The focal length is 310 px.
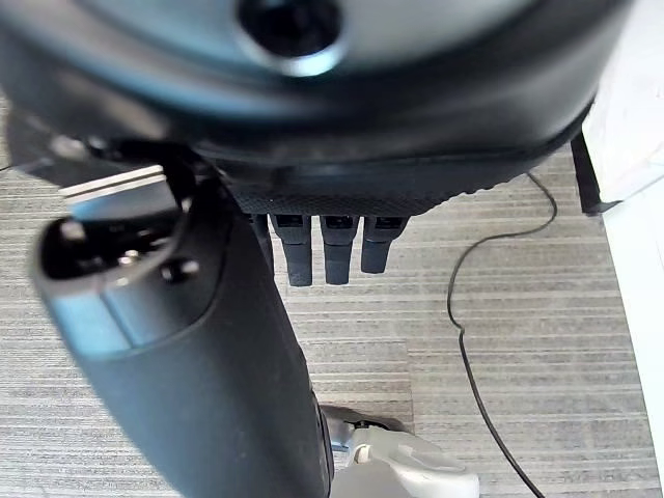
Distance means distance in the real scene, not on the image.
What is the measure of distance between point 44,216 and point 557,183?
123.3 centimetres

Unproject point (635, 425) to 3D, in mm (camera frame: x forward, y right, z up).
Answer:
(593, 586, -318)

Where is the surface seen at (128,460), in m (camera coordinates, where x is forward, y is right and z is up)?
(0.626, -0.407, -0.400)

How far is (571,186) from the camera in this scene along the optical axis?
714 millimetres

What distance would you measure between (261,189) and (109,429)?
804 millimetres

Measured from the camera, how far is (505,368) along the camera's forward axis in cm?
62.3

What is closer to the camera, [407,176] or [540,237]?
[407,176]

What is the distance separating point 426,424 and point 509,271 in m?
0.360

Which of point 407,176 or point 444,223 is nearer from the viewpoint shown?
point 407,176

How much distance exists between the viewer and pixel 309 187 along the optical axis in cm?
7.0

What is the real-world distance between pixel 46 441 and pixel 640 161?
1.279 metres

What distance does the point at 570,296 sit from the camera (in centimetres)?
65.4

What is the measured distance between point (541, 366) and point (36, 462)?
1.041 meters

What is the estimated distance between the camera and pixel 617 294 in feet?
2.148

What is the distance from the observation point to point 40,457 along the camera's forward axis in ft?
2.077

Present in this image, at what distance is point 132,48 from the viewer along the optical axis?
4.4 cm

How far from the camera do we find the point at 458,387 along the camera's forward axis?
616 mm

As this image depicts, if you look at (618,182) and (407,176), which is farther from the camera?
(618,182)

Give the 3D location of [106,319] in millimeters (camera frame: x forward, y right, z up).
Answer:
(48, -34, -9)

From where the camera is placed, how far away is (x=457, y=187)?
7.2 centimetres

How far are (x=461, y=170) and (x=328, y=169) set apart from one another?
0.029m
